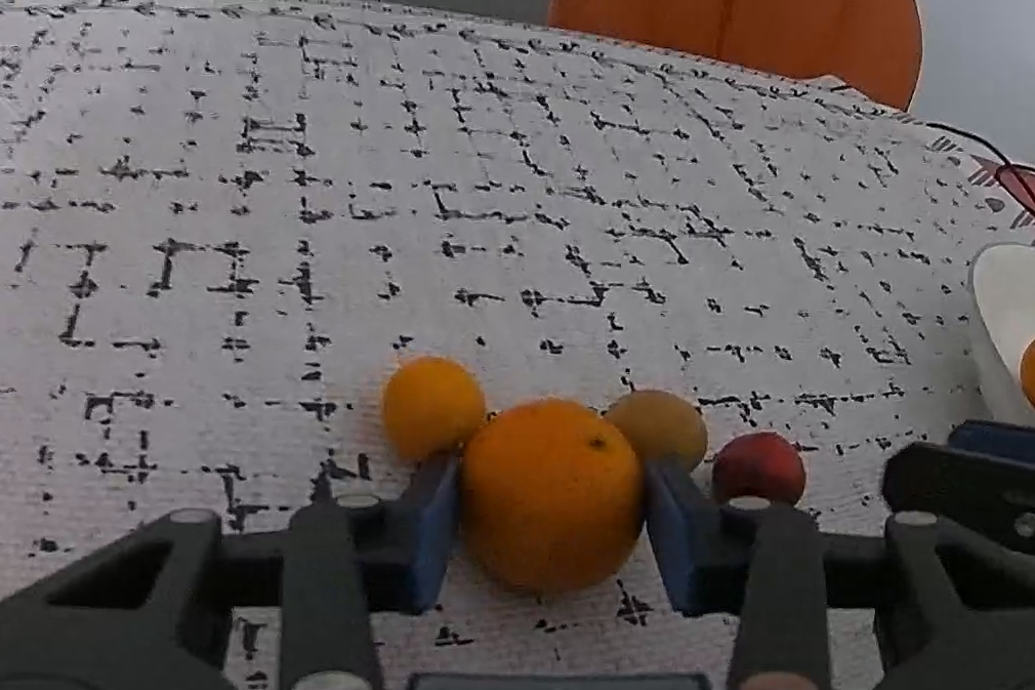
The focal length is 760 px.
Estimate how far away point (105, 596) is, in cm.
7.4
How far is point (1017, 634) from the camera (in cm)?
6.0
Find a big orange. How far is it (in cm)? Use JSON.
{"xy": [549, 476], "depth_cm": 14.1}
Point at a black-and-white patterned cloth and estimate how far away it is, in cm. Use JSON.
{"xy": [77, 268], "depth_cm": 18.8}
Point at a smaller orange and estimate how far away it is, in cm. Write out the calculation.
Pixel: (429, 402)
Endpoints: (383, 422), (480, 387)
Size in pixels = √((480 − 383)² + (422 − 387)²) = 103 px
True size ≈ 2.4 cm
Depth = focal length × true size / size in pixels = 760 × 2.4 / 103 = 17.7 cm
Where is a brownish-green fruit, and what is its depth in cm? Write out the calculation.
Pixel: (657, 420)
Endpoints: (632, 391), (696, 465)
Size in pixels = √((696 − 632)² + (465 − 391)²) = 98 px
True size ≈ 2.5 cm
Depth = focal length × true size / size in pixels = 760 × 2.5 / 98 = 19.4 cm
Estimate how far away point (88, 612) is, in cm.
6.2
